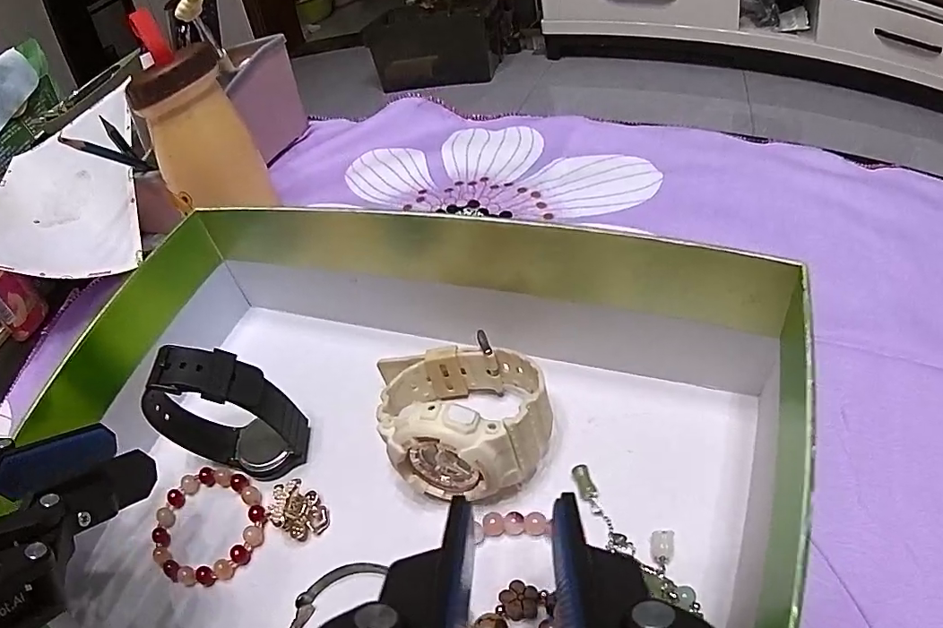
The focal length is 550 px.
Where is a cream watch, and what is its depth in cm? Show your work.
Pixel: (442, 446)
Edges: (386, 443), (547, 397)
Span in the image = sqrt((547 - 386)^2 + (443 - 397)^2) = 167 px
Actual span: about 5.8 cm
Distance from the camera = focal length * actual span / span in the image = 550 * 5.8 / 167 = 19.1 cm
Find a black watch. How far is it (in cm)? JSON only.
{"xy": [272, 446], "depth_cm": 22.2}
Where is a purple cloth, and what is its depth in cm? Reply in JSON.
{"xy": [920, 301], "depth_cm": 23.8}
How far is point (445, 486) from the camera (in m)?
0.197
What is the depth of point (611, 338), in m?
0.216
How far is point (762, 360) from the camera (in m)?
0.196
